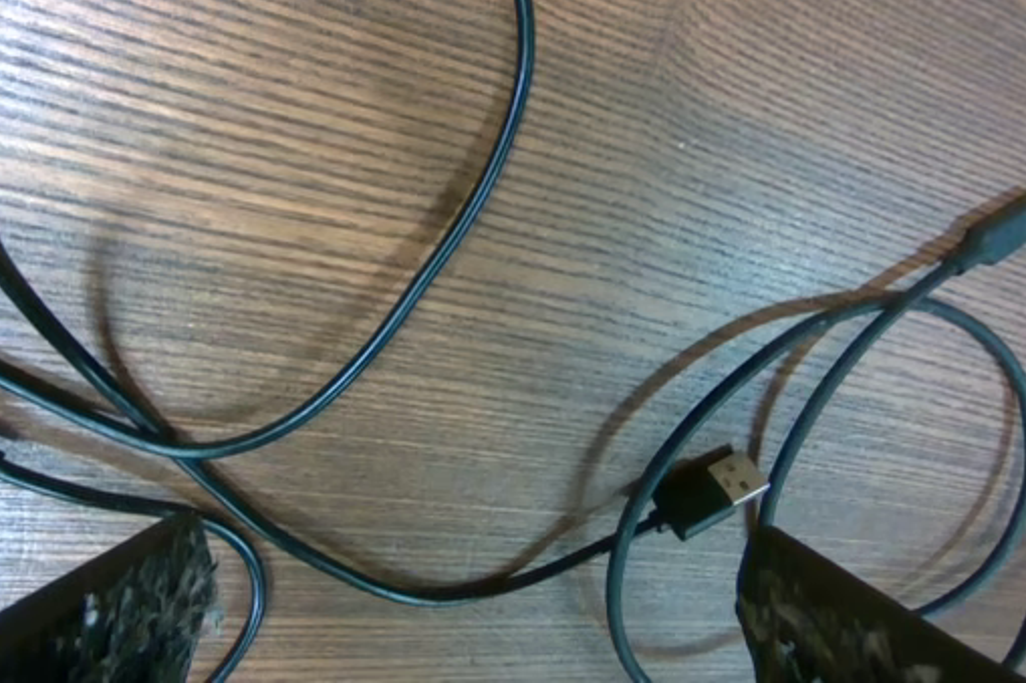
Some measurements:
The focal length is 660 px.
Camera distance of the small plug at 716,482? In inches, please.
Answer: Maybe 6.8 in.
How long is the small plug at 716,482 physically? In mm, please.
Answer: I'd say 31 mm.
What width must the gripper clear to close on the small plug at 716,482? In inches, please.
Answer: About 0.6 in.
